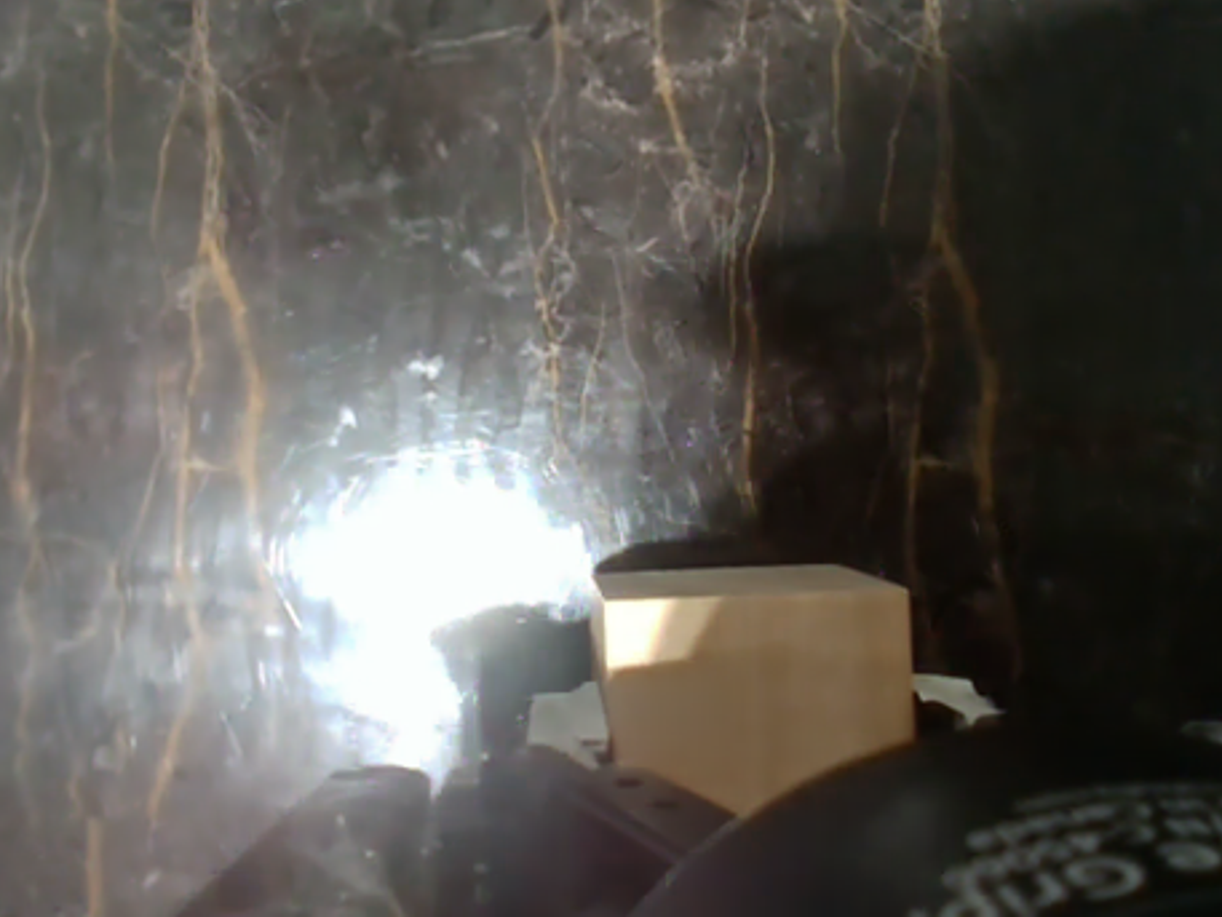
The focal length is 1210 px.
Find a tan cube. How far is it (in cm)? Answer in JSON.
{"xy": [758, 667], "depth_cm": 18.1}
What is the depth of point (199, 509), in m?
0.247
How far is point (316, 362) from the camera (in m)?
0.246
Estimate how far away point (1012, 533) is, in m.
0.241
